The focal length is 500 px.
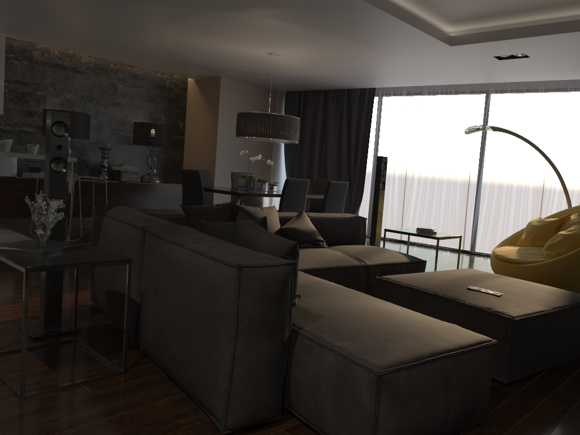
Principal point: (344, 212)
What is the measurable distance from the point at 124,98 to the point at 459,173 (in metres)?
5.46

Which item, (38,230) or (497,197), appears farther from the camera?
(497,197)

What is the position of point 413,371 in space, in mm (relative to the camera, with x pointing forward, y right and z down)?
(1825, 252, 581)

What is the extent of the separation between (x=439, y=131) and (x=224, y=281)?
6516 millimetres

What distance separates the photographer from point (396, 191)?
27.5 ft

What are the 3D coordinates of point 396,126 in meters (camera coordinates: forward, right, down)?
(8.41, 0.88, -1.46)

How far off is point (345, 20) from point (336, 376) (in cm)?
374

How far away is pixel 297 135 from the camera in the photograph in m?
6.29

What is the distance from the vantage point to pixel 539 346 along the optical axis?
2.72m

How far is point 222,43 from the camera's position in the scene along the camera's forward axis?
597cm

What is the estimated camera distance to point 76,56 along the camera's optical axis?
740cm

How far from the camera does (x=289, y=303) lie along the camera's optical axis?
202 cm

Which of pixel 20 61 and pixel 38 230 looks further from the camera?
pixel 20 61

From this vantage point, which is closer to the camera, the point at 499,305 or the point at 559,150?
the point at 499,305

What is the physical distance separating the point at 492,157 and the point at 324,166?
3.04 metres

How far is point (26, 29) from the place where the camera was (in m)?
6.06

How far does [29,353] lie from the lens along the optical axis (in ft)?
8.40

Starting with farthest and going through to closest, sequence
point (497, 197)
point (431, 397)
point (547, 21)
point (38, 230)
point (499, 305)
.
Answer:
point (497, 197)
point (547, 21)
point (499, 305)
point (38, 230)
point (431, 397)

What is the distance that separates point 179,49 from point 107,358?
16.3 ft

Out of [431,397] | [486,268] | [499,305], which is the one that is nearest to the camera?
[431,397]

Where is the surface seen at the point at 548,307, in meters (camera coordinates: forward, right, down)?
(2.85, 1.16, 0.54)

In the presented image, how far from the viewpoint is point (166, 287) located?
7.52 feet

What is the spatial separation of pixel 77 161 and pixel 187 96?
222 centimetres
